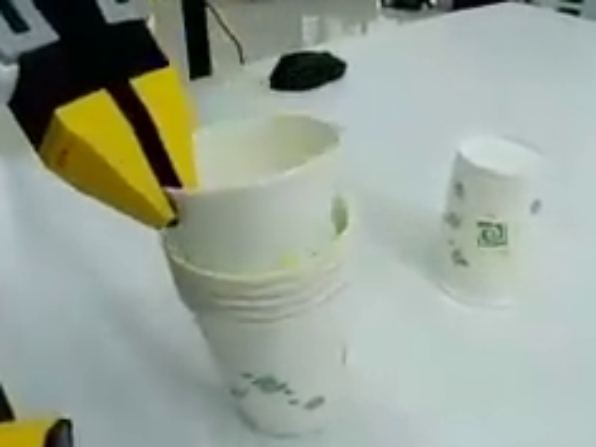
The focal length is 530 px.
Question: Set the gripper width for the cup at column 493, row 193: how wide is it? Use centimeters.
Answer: 4.9

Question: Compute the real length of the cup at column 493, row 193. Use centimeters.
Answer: 9.7

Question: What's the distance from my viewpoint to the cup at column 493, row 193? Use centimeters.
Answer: 28.1

